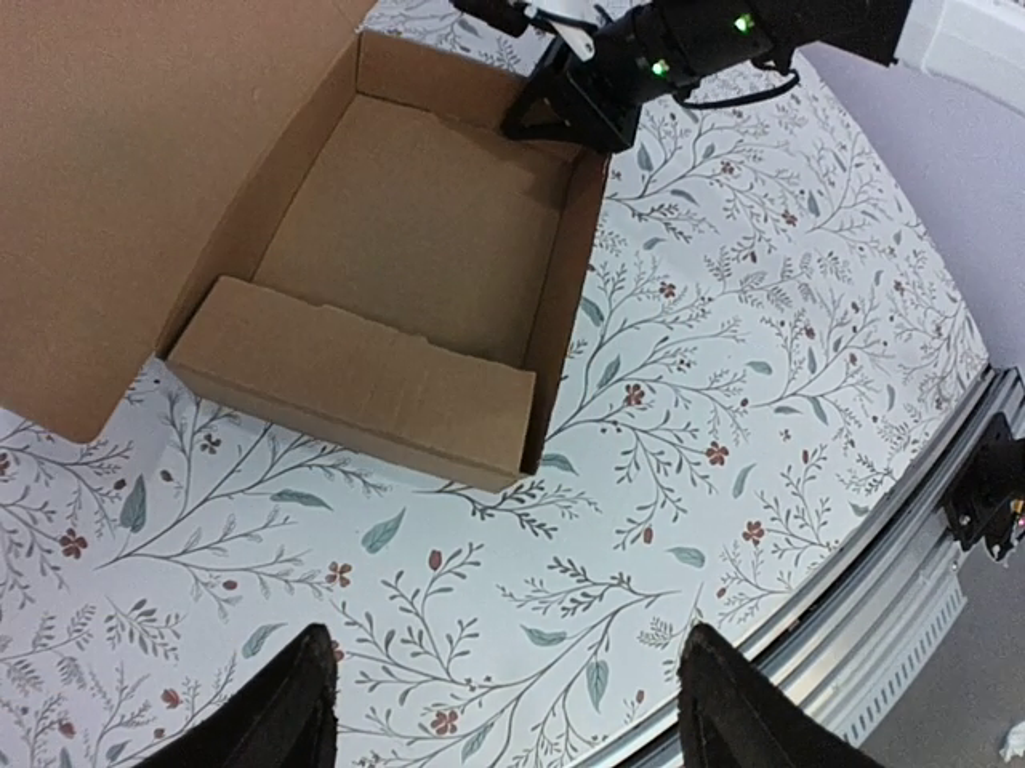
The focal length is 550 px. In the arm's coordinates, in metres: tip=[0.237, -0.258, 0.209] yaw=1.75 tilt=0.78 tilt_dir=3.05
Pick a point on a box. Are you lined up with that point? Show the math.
Box: pixel (279, 200)
Spot straight below the gripper: (412, 583)
Offset right in the picture: about -0.099 m
Offset up in the picture: about 0.217 m
Picture right, in the arm's axes = (cos(yaw), sin(yaw)) = (cos(1.75), sin(1.75)) = (-0.178, 0.984)
Picture up, in the arm's axes = (-sin(yaw), cos(yaw)) = (-0.984, -0.178)
Move = offset right * picture right + offset up * picture up = -0.099 * (-0.178, 0.984) + 0.217 * (-0.984, -0.178) = (-0.196, -0.136) m
New position = tip + move = (0.237, -0.258) + (-0.196, -0.136) = (0.041, -0.394) m
Length of the move = sqrt((-0.196)^2 + (-0.136)^2) = 0.239 m
Lined up (within 0.02 m)? 0.239 >= 0.02, so no
